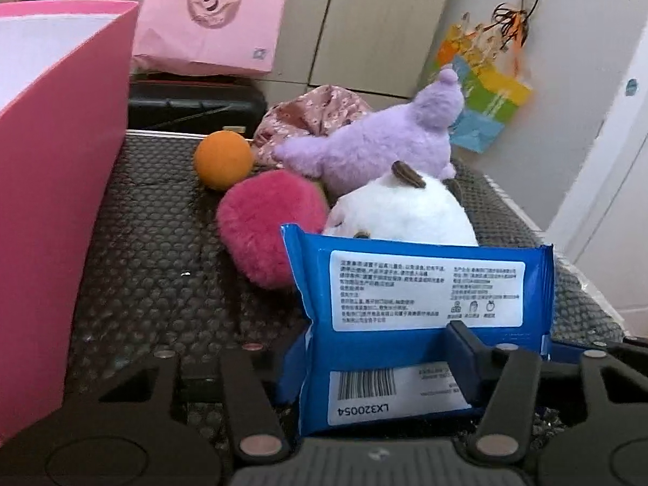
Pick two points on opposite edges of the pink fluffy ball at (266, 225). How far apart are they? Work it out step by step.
Physical size ≈ 5.8 cm
Endpoints: (242, 273), (294, 173)
Apparent size = √((294 − 242)² + (273 − 173)²) = 113 px
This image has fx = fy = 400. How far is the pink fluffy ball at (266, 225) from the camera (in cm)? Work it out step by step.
Depth = focal length × physical size ÷ apparent size = 400 × 5.8 ÷ 113 = 20.5 cm
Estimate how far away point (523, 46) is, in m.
0.798
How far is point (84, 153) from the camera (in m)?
0.156
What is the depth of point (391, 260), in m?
0.154
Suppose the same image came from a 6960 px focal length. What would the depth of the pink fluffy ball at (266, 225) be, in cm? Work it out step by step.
Depth = focal length × physical size ÷ apparent size = 6960 × 5.8 ÷ 113 = 357.2 cm
